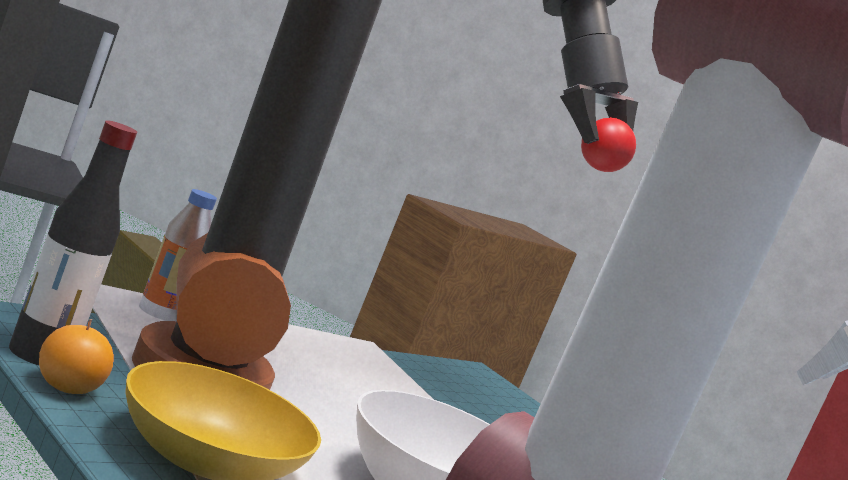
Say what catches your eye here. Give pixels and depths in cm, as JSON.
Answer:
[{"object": "bowl", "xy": [219, 422], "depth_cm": 105.6}, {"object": "ball", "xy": [610, 146], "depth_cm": 116.6}]

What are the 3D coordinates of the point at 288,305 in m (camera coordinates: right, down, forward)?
(-0.131, 0.063, 1.106)

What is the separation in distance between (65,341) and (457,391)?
24.46 inches

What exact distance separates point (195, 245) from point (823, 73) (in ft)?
2.46

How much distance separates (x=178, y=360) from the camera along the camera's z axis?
3.603ft

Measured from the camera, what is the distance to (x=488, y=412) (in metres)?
1.46

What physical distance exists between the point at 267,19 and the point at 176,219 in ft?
10.82

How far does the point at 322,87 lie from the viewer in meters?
1.08

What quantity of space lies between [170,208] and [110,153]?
12.081ft

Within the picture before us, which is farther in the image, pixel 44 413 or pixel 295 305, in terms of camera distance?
pixel 295 305

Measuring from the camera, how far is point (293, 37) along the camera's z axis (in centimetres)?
107.0

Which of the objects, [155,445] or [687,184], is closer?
[687,184]

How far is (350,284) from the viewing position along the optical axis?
173.76 inches

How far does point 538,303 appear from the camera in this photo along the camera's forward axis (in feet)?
11.06

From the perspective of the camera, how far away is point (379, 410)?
114.1 centimetres

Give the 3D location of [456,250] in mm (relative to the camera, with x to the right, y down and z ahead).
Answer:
(87, 28, 3068)

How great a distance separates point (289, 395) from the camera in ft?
4.04

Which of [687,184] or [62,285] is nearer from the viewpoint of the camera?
[687,184]
